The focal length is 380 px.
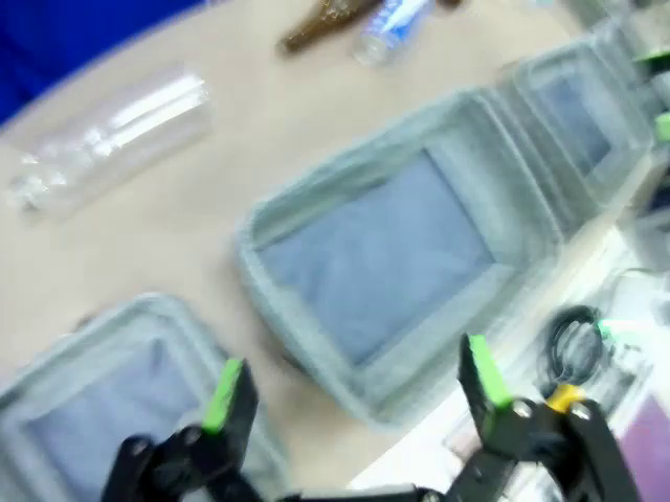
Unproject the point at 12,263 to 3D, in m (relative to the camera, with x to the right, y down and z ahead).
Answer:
(-0.368, 0.007, 0.317)

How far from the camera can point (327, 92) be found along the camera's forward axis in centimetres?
43.3

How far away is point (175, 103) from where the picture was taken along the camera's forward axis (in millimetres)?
391

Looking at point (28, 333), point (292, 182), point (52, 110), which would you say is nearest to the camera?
point (292, 182)

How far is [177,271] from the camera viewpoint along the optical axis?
0.364m

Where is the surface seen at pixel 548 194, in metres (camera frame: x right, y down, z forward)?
(0.275, -0.082, 0.437)

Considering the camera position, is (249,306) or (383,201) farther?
(383,201)

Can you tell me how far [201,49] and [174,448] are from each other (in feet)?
1.530

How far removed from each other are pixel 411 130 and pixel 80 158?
0.364 m

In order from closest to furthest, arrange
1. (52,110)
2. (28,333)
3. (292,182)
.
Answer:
1. (292,182)
2. (28,333)
3. (52,110)

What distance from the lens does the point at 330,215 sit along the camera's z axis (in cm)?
40.2

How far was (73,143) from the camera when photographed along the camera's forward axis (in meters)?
0.357

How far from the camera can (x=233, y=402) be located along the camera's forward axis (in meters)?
0.114

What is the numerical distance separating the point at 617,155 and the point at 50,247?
854mm

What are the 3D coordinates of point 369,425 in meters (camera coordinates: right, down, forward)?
(0.027, 0.139, 0.291)

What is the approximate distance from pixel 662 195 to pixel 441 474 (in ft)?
5.865

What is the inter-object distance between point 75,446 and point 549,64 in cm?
81.7

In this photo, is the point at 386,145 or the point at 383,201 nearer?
the point at 386,145

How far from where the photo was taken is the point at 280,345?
0.373 m

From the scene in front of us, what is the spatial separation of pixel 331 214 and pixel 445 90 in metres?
0.251

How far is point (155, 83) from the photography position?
0.390 meters

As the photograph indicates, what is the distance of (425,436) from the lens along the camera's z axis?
0.535m

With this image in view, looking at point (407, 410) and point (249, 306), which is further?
point (249, 306)
